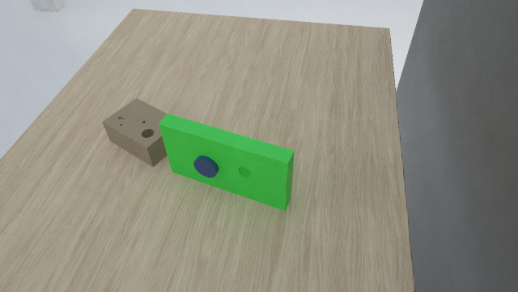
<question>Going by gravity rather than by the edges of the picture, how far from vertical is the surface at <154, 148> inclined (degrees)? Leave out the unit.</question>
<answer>1</answer>
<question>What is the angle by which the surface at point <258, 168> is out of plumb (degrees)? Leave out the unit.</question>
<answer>0</answer>
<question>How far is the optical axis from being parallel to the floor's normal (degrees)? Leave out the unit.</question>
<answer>44</answer>
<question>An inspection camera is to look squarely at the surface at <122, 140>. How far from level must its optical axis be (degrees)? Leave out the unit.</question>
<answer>0</answer>
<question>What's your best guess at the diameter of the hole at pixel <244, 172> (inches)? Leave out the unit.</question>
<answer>0.8</answer>
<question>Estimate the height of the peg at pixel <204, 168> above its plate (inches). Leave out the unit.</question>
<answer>0.3</answer>
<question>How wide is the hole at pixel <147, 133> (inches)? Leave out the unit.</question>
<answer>0.8</answer>
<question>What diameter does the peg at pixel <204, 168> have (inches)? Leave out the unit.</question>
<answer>1.5</answer>
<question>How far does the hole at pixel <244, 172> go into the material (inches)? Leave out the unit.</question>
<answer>0.2</answer>
